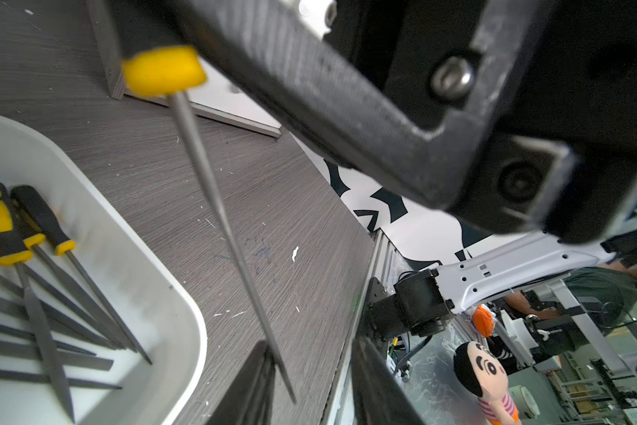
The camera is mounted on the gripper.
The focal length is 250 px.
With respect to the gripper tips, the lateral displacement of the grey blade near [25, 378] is 19.0 cm to the left.
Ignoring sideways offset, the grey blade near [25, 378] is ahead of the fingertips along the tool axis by 3.9 cm.
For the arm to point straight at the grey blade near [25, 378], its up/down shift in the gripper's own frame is 7.9 cm down.
